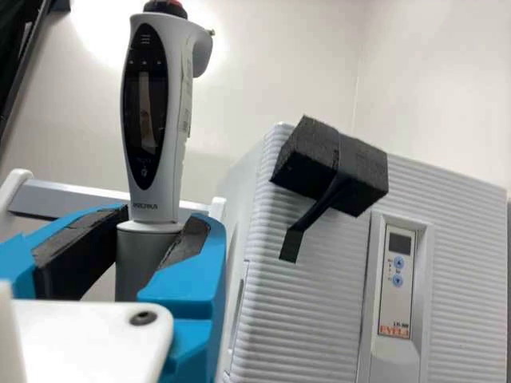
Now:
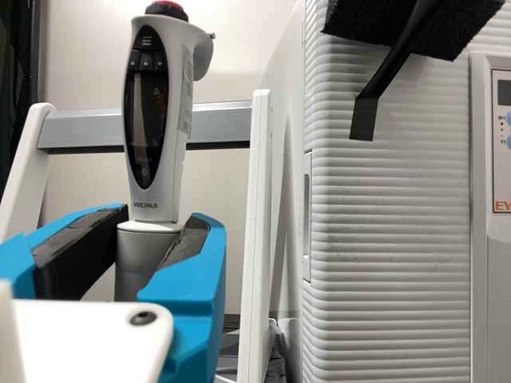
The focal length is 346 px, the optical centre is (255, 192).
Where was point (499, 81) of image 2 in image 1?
[390, 233]
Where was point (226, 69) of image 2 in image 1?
[194, 148]
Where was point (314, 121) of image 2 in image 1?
[255, 240]
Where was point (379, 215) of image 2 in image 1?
[292, 325]
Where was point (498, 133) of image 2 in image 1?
[387, 272]
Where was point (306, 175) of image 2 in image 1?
[242, 280]
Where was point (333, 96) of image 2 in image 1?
[271, 224]
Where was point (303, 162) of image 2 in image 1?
[241, 268]
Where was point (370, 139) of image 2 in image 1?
[294, 262]
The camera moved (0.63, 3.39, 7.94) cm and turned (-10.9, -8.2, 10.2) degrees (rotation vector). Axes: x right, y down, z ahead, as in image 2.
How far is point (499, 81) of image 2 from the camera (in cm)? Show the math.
In image 1: (390, 233)
Lens distortion: small
Without the rotation = (390, 233) rotated by (10.9, 8.2, -10.2) degrees = (451, 137)
Parallax in y = 137 - 81 = 56 px
Pixels from centre = 137 - 192 = -55 px
Depth = (focal length * move down - pixels from centre * move ahead) / parallax = (346 * 3.39 - (-55) * 7.94) / 56 = (1172.94 - (-436.7)) / 56 = 1609.64 / 56 = 28.7 cm
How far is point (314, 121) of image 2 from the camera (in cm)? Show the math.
In image 1: (255, 240)
Lens distortion: small
Without the rotation = (255, 240) rotated by (10.9, 8.2, -10.2) degrees = (307, 169)
Parallax in y = 169 - 121 = 48 px
Pixels from centre = 169 - 192 = -23 px
Depth = (focal length * move down - pixels from centre * move ahead) / parallax = (346 * 3.39 - (-23) * 7.94) / 48 = (1172.94 - (-182.62)) / 48 = 1355.56 / 48 = 28.2 cm
